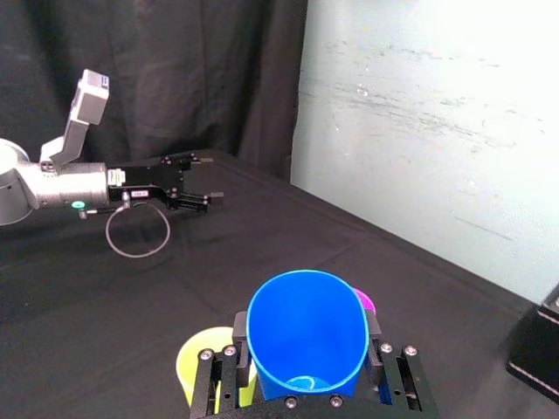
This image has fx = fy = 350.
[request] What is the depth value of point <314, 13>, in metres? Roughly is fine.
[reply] 0.94 m
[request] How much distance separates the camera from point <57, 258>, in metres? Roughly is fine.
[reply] 0.50 m
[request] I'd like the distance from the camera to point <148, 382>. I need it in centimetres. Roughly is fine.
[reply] 33 cm
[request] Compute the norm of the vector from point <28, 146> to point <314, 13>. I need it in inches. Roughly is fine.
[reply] 31 in
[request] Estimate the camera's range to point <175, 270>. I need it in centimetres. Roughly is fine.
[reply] 49 cm
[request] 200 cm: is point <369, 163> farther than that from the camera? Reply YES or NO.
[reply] NO
